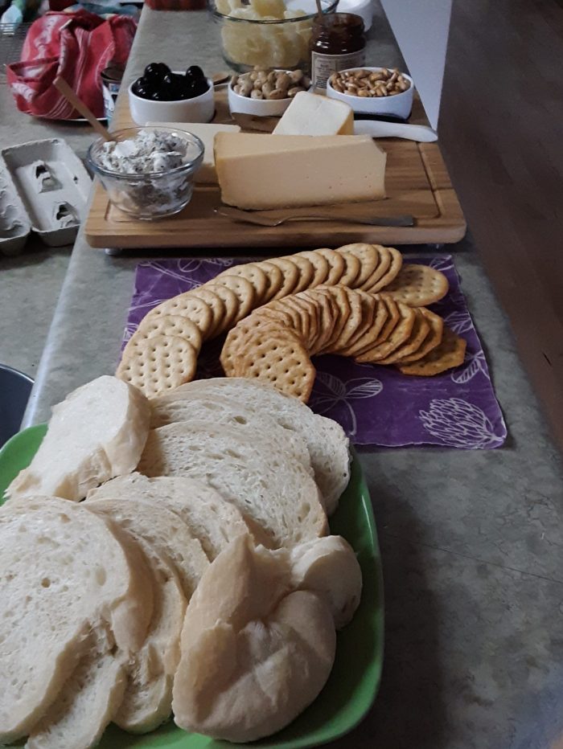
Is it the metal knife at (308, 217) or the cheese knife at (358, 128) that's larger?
the cheese knife
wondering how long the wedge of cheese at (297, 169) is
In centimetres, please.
15.7 cm
